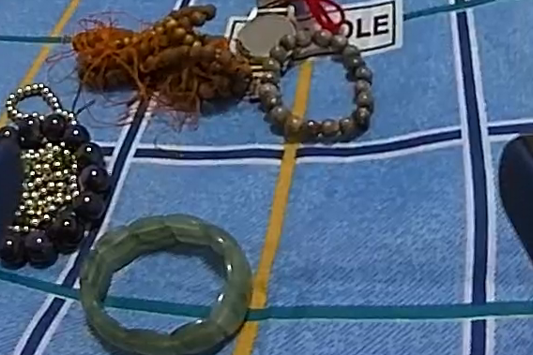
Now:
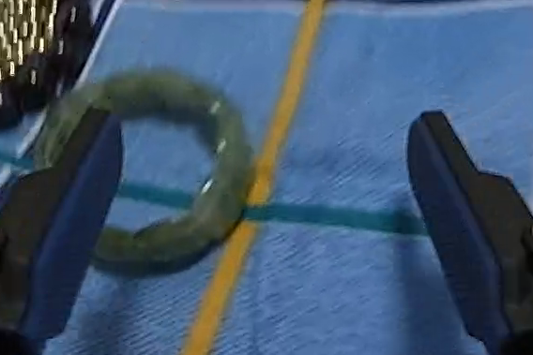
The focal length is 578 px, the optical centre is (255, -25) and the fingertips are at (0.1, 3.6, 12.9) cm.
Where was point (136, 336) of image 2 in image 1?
out of view
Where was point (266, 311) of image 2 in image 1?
out of view
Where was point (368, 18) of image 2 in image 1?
[330, 166]
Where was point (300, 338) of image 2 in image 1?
out of view
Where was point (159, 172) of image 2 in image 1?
[179, 292]
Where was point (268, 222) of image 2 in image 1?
[267, 320]
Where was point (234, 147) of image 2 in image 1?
[238, 269]
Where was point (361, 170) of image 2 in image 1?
[333, 278]
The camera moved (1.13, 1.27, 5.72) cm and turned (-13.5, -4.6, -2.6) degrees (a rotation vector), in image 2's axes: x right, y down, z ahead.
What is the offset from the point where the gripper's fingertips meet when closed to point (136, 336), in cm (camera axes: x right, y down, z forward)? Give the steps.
In image 1: out of view, so can't triangulate
Depth by eye: about 12.2 cm
Right of the camera: about -3.0 cm
Down from the camera: about 9.1 cm
Offset = (right, down, depth) - fingertips = (-3.0, 9.1, 12.2) - (0.1, 3.6, 12.9) = (-3.1, 5.5, -0.7) cm
Between the fingers? no
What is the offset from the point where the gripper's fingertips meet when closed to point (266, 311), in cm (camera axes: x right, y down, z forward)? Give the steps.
In image 1: out of view, so can't triangulate
Depth by eye: about 12.1 cm
Right of the camera: about 0.3 cm
Down from the camera: about 8.1 cm
Offset = (right, down, depth) - fingertips = (0.3, 8.1, 12.1) - (0.1, 3.6, 12.9) = (0.2, 4.5, -0.8) cm
Between the fingers? no
